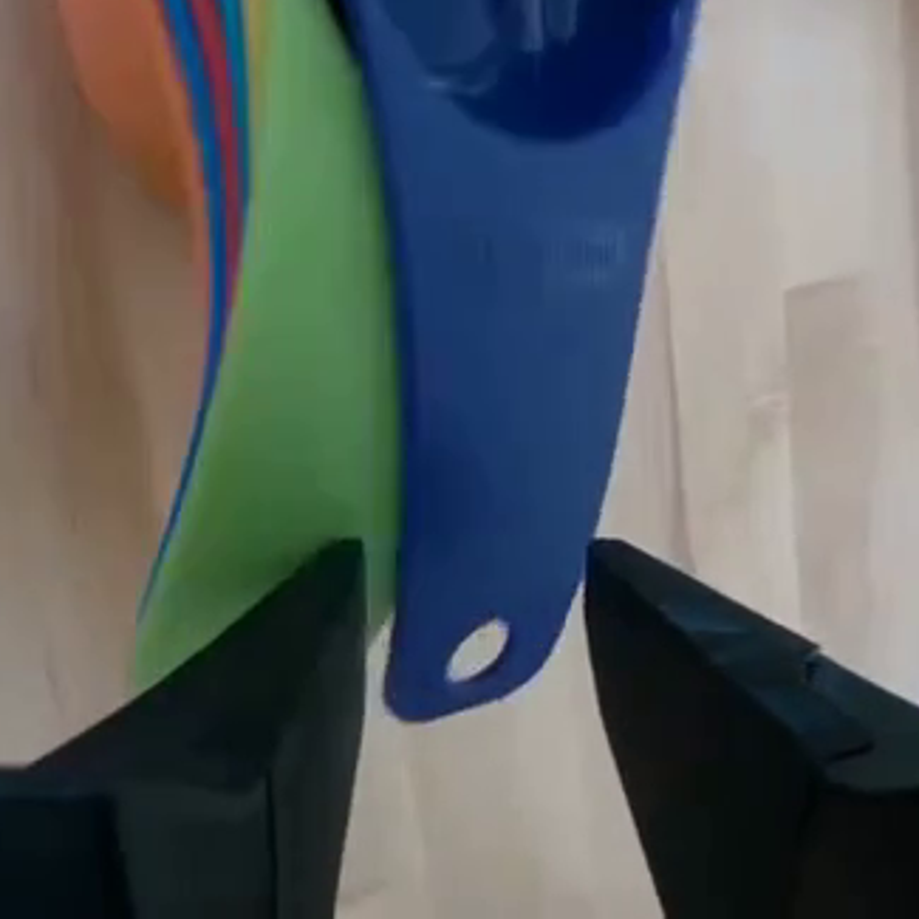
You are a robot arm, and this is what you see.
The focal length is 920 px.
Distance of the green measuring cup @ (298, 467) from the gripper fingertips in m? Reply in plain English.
About 0.028 m straight-line.
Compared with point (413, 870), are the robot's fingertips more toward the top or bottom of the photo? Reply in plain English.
The robot's fingertips are nearer the top of the photo than point (413, 870).
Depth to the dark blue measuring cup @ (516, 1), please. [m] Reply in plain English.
I'd say 0.098 m.
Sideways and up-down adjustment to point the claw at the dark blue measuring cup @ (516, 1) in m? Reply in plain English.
Move 0.002 m right and 0.063 m up to align with the dark blue measuring cup @ (516, 1).
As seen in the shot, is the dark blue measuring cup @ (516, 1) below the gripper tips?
No.
